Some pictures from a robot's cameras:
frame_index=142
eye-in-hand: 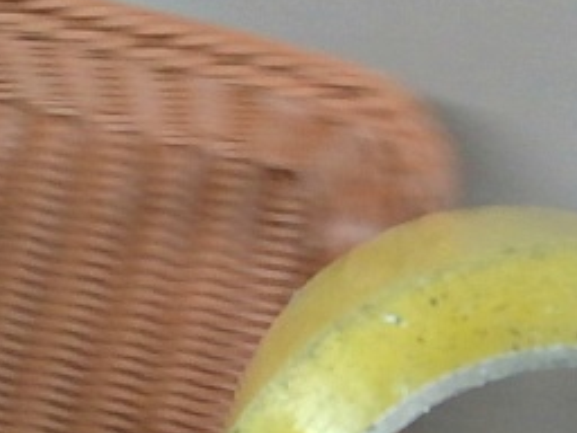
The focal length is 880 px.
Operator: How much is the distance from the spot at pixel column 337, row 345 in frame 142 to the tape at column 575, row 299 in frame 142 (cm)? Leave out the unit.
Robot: 3.2
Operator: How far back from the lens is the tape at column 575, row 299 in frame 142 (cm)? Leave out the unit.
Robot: 11.5
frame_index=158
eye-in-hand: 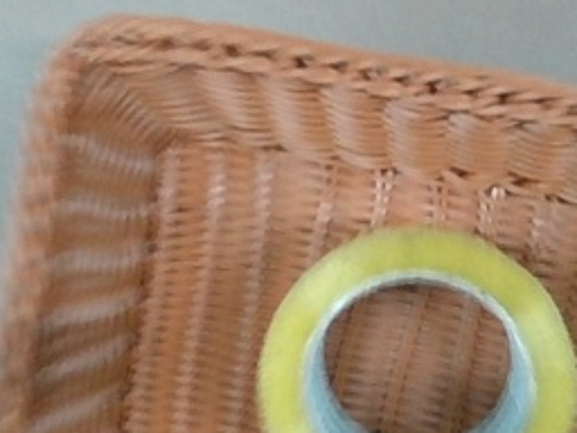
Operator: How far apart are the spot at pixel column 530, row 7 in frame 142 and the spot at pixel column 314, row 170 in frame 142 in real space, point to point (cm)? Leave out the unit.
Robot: 9.4
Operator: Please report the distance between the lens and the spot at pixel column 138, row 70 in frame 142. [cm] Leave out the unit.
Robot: 25.6
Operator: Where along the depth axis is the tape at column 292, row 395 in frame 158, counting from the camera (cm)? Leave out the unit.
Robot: 31.1
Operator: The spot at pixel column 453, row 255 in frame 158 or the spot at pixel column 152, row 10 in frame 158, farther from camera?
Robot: spot at pixel column 152, row 10 in frame 158
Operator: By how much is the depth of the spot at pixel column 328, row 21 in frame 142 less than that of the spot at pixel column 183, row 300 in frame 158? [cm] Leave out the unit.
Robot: 7.1
